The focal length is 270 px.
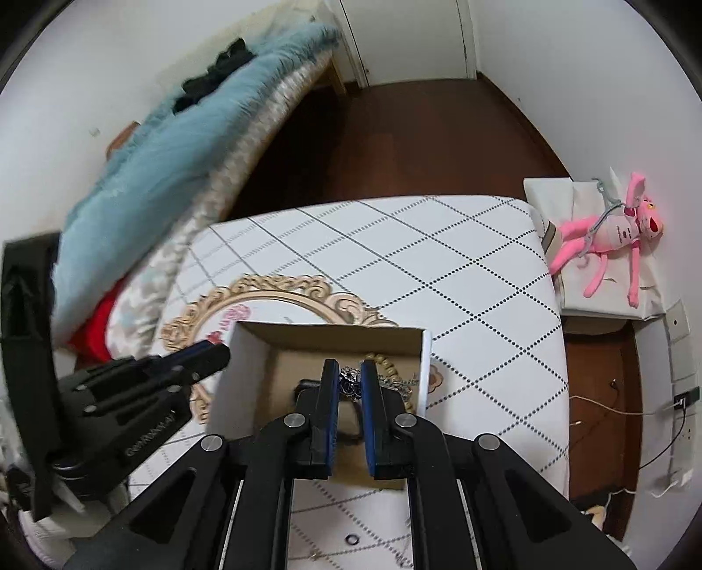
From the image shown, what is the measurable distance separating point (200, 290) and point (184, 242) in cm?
17.2

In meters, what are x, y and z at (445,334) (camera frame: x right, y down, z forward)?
(0.095, 0.036, 0.252)

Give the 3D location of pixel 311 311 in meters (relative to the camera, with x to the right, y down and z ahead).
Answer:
(-0.043, 0.016, 0.305)

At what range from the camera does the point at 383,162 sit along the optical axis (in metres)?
1.082

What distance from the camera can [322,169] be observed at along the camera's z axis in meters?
1.169

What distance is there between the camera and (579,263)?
0.463 m

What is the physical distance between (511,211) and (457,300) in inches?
6.06

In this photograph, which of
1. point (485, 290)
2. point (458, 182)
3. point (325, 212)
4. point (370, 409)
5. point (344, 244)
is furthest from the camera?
point (458, 182)

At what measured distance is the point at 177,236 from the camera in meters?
0.466

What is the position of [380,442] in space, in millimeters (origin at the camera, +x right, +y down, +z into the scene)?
(9, 42, 70)

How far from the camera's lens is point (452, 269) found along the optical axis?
28.2 centimetres

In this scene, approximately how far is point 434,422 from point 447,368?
0.173 ft

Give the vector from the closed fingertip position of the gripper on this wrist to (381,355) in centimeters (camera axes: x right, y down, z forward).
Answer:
(2.9, 1.8, 12.2)

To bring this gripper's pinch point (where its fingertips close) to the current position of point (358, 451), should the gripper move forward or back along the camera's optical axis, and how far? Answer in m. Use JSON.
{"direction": "forward", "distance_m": 0.092}

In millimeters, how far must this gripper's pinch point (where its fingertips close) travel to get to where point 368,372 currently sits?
23

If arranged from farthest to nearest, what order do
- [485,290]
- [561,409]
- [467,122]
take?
[467,122]
[485,290]
[561,409]

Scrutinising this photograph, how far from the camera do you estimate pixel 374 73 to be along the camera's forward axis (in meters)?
1.508

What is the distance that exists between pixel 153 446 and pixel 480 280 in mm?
304

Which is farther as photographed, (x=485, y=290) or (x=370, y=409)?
(x=485, y=290)

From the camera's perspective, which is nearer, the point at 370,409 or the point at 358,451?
the point at 370,409

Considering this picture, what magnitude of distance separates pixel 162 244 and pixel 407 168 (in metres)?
0.959

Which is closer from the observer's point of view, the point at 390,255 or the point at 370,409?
the point at 370,409

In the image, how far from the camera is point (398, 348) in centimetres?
23.0

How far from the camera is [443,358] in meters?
0.243

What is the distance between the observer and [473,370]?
0.749 feet

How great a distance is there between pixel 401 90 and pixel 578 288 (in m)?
1.785

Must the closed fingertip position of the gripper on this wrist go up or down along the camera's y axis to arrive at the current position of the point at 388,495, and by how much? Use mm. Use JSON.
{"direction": "down", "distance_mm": 142}
